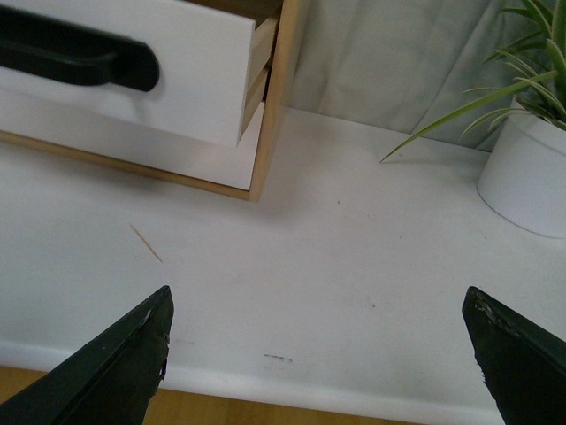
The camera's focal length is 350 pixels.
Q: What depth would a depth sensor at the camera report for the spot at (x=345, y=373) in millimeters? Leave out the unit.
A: 258
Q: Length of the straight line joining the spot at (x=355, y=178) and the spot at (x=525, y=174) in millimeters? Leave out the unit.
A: 209
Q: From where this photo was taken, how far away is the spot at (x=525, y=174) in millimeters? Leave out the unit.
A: 435
